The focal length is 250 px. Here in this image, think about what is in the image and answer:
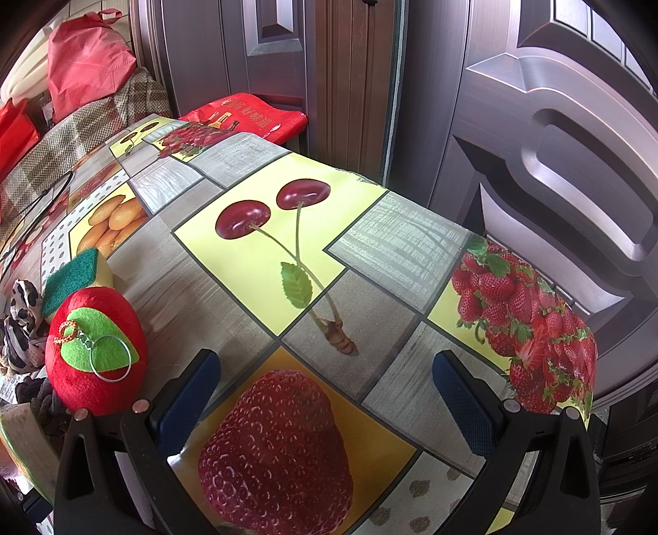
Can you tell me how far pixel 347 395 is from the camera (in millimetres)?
101

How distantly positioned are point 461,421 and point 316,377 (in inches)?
2.53

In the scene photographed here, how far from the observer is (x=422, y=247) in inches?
5.71

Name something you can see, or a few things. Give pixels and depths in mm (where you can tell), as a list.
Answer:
- red bag (86, 62)
- fruit-print tablecloth (255, 255): 145 mm
- plush apple (97, 350)
- green sponge (76, 274)

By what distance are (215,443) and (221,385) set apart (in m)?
0.028

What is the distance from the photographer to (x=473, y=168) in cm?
33.9

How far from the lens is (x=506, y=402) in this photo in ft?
0.200

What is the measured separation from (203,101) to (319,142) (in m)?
0.502

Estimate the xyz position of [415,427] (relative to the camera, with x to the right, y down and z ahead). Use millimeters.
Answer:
(39, 64, 91)

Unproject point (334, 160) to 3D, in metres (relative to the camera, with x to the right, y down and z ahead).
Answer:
(0.013, -0.187, 0.372)

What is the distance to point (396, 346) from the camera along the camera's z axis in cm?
11.3

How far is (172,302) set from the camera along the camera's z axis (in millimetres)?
128

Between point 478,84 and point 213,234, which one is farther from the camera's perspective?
point 478,84

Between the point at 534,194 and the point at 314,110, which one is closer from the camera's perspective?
the point at 534,194

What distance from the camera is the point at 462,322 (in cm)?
11.7

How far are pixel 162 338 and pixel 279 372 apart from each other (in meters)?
0.070

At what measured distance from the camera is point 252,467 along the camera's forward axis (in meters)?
0.081

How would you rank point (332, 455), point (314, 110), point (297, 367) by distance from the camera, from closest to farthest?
point (332, 455), point (297, 367), point (314, 110)
